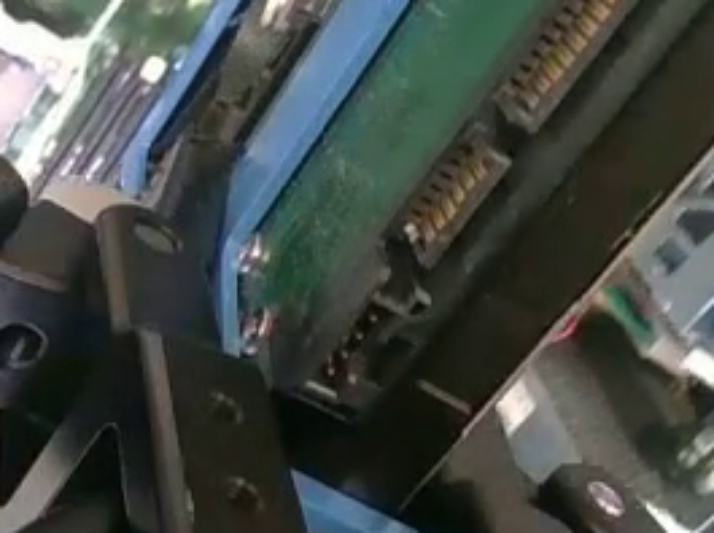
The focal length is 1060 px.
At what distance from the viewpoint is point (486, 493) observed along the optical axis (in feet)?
0.346

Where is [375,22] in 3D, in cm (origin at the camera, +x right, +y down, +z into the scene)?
(0.2, -2.7, 11.9)

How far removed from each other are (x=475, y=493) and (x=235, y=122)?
0.067 metres

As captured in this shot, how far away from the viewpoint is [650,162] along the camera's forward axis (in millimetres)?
97

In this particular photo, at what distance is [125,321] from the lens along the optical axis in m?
0.095

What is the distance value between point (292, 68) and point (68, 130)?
0.337 metres

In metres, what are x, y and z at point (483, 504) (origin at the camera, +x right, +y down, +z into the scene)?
(0.012, 0.023, 0.103)

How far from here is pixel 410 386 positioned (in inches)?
4.16

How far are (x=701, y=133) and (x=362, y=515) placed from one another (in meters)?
0.047

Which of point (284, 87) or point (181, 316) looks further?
point (284, 87)

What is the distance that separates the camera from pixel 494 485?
108mm

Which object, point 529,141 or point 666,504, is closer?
point 529,141

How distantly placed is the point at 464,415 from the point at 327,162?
0.107 feet

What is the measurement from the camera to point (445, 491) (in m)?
0.108

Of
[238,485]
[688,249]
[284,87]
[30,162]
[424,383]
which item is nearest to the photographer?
[238,485]

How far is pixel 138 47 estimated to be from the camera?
441 mm

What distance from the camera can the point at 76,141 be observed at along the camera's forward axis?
45.7 cm

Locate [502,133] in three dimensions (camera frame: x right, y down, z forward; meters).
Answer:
(0.013, -0.012, 0.098)

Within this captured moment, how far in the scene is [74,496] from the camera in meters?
0.092

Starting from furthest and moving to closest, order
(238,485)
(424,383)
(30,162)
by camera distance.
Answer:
(30,162), (424,383), (238,485)

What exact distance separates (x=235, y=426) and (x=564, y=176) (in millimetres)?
37

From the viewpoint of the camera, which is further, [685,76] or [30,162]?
[30,162]
